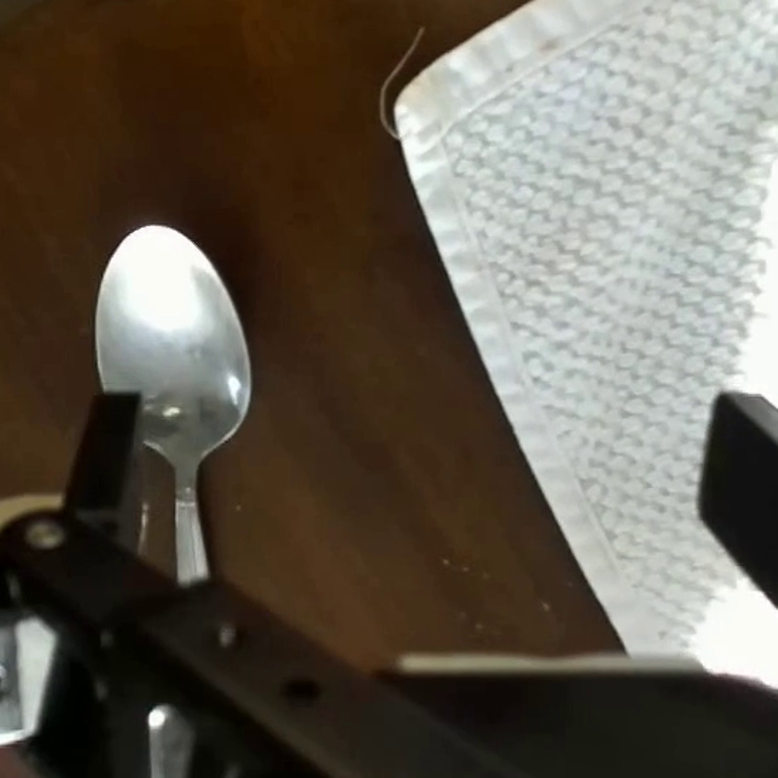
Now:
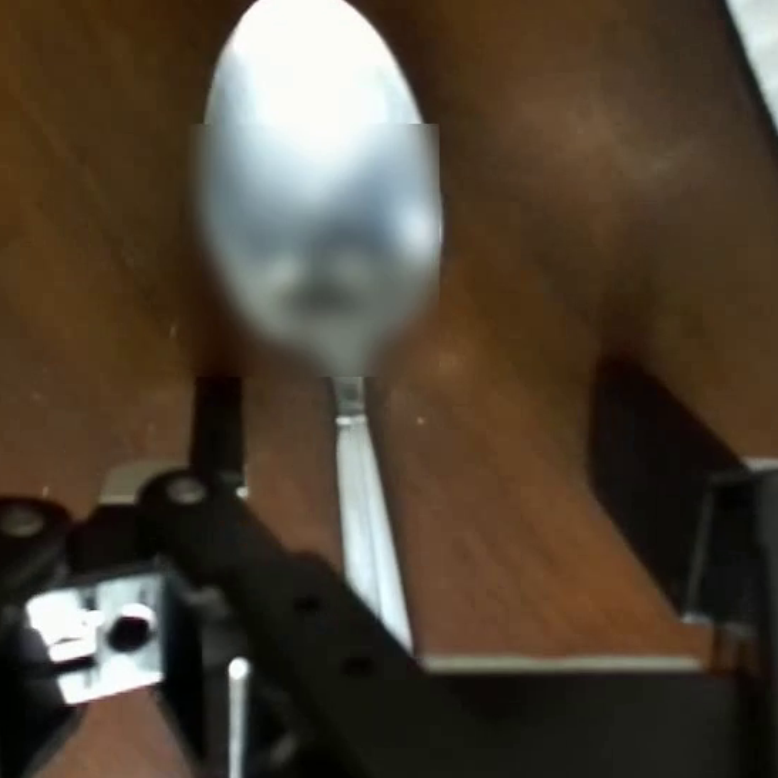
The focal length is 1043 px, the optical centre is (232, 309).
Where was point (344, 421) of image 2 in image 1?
[181, 504]
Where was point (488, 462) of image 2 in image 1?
[282, 540]
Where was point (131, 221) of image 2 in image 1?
[48, 355]
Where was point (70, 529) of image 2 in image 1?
on the gripper
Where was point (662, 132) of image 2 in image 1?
[401, 330]
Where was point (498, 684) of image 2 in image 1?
on the gripper
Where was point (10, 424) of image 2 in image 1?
out of view
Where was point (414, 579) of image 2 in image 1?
hidden
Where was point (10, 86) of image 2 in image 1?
out of view
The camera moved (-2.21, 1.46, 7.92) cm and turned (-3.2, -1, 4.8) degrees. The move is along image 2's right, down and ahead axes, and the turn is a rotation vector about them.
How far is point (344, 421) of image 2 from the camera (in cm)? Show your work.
Same point in image 1: (181, 504)
Lens distortion: small
Without the rotation = (181, 504) rotated by (3.2, 1, -4.8) degrees = (214, 447)
Disparity in x = 214 - 344 = -130 px
Pixels from centre = 214 - 232 = -18 px
Depth = (focal length * move right - pixels from centre * move ahead) / disparity = (1043 * (-2.21) - (-18) * 7.92) / (-130) = (-2305.03 - (-142.56)) / (-130) = -2162.47 / (-130) = 16.6 cm
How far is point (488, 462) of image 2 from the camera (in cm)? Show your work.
Same point in image 1: (282, 540)
Lens distortion: small
Without the rotation = (282, 540) rotated by (3.2, 1, -4.8) degrees = (316, 474)
Disparity in x = 316 - 488 = -172 px
Pixels from centre = 316 - 232 = 84 px
Depth = (focal length * move right - pixels from centre * move ahead) / disparity = (1043 * (-2.21) - 84 * 7.92) / (-172) = (-2305.03 - 665.28) / (-172) = -2970.31 / (-172) = 17.3 cm
